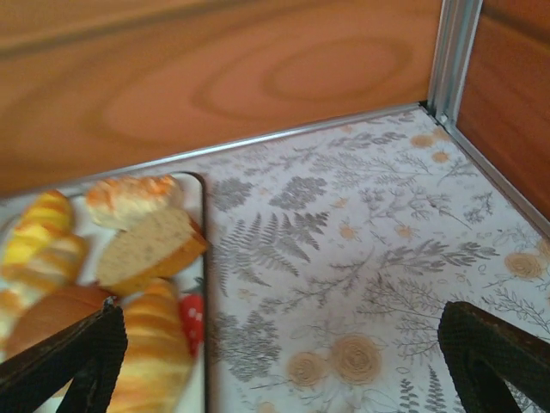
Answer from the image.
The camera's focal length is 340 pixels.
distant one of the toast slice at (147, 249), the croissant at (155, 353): the toast slice
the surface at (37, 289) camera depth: 33cm
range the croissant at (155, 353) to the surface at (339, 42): 44cm
